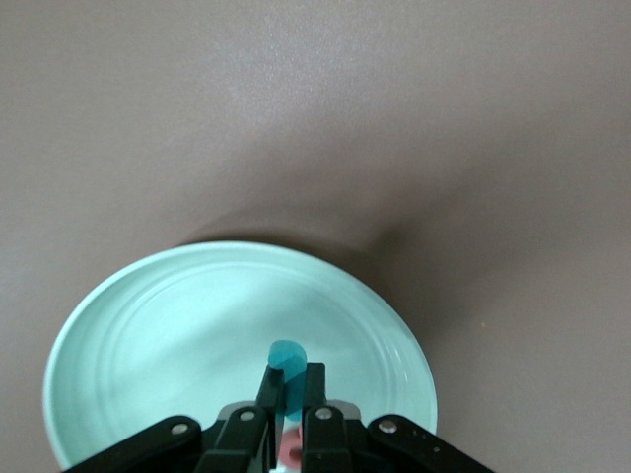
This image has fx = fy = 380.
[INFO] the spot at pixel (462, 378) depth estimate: 21.5 cm
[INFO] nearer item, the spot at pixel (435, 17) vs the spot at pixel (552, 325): the spot at pixel (435, 17)
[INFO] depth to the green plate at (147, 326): 20.2 cm
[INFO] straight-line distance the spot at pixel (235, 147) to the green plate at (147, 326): 10.6 cm
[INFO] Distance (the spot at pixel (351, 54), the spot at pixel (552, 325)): 17.5 cm
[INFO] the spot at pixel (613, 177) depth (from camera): 18.4 cm
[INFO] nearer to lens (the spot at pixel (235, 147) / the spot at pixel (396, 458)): the spot at pixel (396, 458)
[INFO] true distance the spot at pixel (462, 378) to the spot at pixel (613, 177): 12.9 cm
